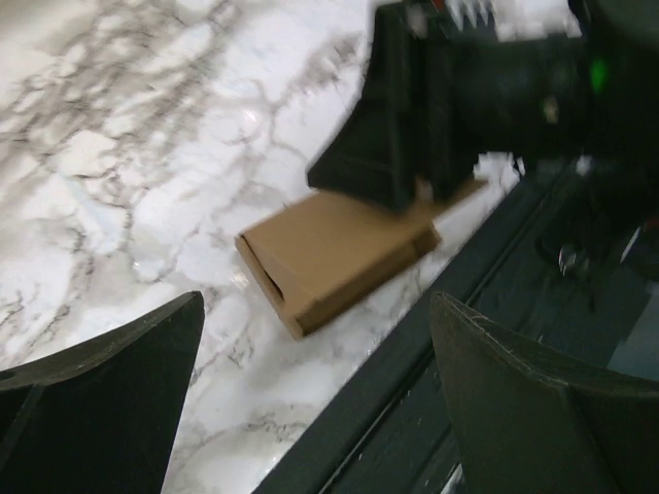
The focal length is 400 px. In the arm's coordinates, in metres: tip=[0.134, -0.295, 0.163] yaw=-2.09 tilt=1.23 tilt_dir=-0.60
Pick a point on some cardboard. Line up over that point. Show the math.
Cardboard: pixel (327, 249)
Spot straight below the gripper: (277, 347)
Offset right in the picture ≈ 0.019 m
Offset up in the picture ≈ 0.047 m
Picture right, in the arm's axes = (cos(yaw), sin(yaw)) = (cos(-2.09), sin(-2.09)) = (-0.496, -0.868)
Picture up, in the arm's axes = (-sin(yaw), cos(yaw)) = (0.868, -0.496)
Move = offset right × picture right + offset up × picture up = 0.019 × (-0.496, -0.868) + 0.047 × (0.868, -0.496) = (0.031, -0.040) m
Target = tip + move = (0.134, -0.295) + (0.031, -0.040) = (0.165, -0.335) m
Length of the move = √(0.031² + (-0.040)²) = 0.051 m
Lined up already (within 0.02 m)? 0.051 ≥ 0.02, so no
